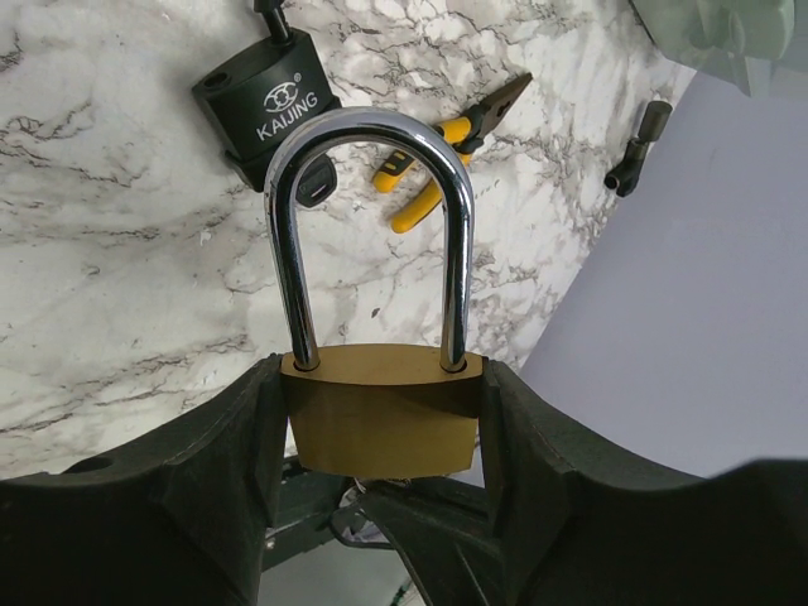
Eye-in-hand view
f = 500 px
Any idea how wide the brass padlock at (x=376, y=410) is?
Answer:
About 4.7 centimeters.
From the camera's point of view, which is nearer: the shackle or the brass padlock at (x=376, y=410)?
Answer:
The shackle.
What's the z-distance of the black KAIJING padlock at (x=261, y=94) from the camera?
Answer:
About 19.9 centimeters.
